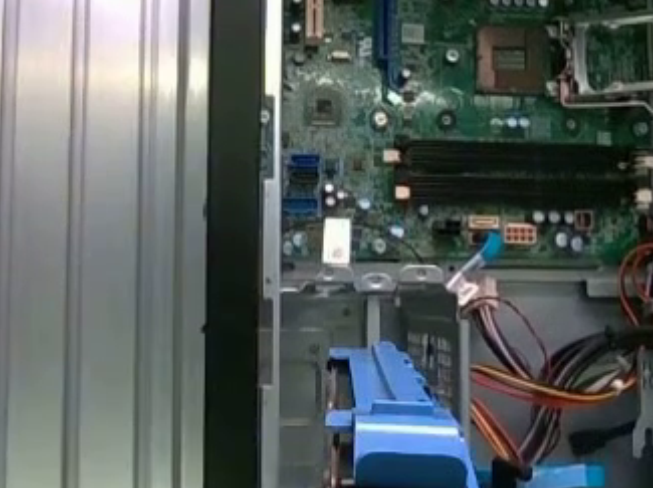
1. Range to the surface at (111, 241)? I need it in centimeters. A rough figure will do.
46 centimeters
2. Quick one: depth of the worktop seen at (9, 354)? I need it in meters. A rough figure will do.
0.45 meters
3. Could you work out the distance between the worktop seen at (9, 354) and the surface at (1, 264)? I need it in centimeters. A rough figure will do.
5 centimeters
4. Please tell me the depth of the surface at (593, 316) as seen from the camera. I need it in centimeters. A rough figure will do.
47 centimeters
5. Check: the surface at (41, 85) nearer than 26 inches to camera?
yep
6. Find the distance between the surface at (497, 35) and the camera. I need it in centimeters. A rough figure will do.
47 centimeters
